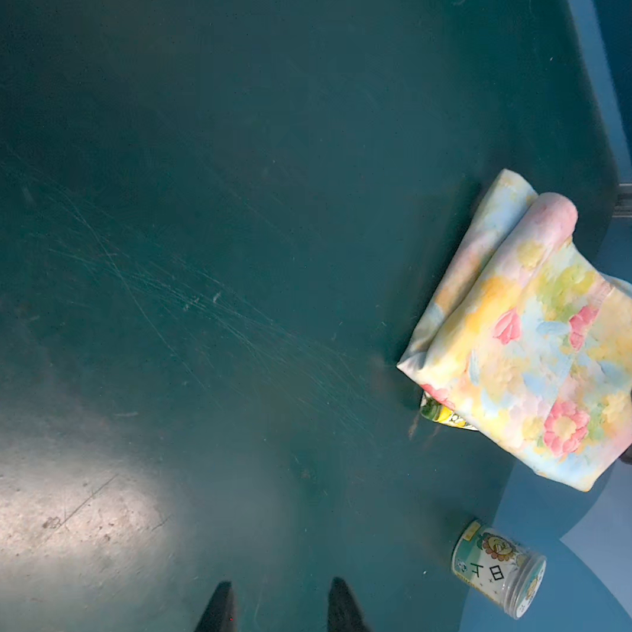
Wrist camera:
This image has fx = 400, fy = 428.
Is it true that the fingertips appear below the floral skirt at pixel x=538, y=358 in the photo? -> Yes.
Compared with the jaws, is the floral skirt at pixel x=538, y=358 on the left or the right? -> Right.
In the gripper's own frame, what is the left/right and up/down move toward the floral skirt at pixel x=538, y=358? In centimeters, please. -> Right 22.8 centimeters / down 6.7 centimeters.
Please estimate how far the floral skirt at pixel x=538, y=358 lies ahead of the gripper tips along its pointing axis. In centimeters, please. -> 24.8 centimeters.
